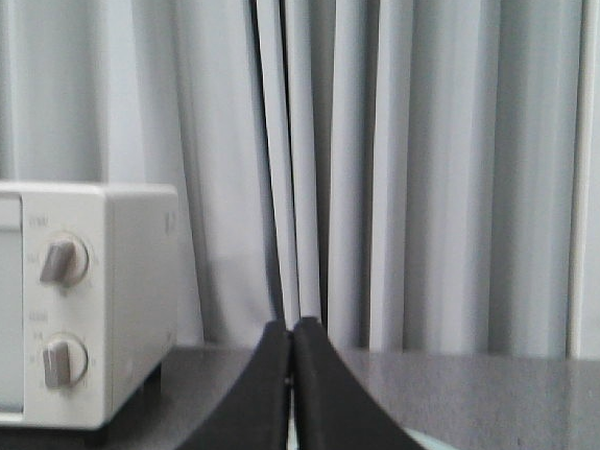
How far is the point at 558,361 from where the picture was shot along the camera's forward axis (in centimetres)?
66.5

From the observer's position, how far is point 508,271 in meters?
0.715

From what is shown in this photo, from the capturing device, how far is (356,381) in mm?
85

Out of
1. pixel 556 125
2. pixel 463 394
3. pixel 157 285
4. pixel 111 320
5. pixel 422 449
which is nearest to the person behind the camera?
pixel 422 449

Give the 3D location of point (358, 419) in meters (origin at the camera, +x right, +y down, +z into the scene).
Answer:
(0.008, 0.028, 0.074)

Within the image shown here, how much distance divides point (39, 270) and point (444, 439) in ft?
1.177

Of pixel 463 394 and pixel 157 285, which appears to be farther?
pixel 463 394

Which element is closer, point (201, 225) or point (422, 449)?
point (422, 449)

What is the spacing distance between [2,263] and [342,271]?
425mm

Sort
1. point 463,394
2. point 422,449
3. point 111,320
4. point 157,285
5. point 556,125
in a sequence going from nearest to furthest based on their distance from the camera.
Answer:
point 422,449 → point 111,320 → point 157,285 → point 463,394 → point 556,125

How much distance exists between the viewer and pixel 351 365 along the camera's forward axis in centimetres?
62.9

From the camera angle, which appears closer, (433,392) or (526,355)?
(433,392)

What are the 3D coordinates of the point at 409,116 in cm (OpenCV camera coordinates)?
(15.4, -15.3, 71.8)

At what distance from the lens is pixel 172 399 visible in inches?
20.18

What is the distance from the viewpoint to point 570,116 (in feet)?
2.220

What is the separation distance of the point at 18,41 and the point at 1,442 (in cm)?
53.0

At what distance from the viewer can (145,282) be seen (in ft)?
1.535

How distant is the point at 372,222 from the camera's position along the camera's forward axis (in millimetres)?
715

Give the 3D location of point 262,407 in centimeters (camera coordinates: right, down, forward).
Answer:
(-0.6, 2.7, 7.7)

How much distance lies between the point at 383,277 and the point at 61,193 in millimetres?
439

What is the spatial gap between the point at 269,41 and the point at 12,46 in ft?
1.161

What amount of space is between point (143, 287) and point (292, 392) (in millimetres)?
402

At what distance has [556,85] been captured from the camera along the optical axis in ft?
2.205
